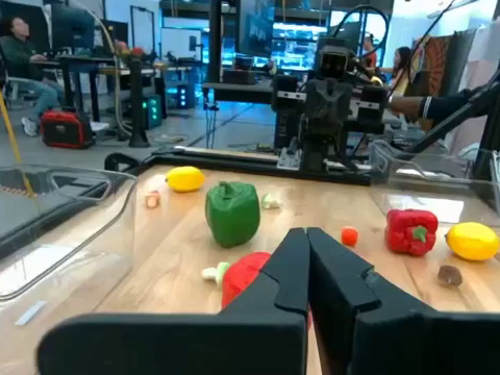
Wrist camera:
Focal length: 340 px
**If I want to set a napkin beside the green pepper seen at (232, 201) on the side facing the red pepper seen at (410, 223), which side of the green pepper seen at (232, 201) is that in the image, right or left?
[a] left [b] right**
[b] right

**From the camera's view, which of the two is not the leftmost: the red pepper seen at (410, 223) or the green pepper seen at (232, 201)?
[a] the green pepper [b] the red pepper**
[b] the red pepper

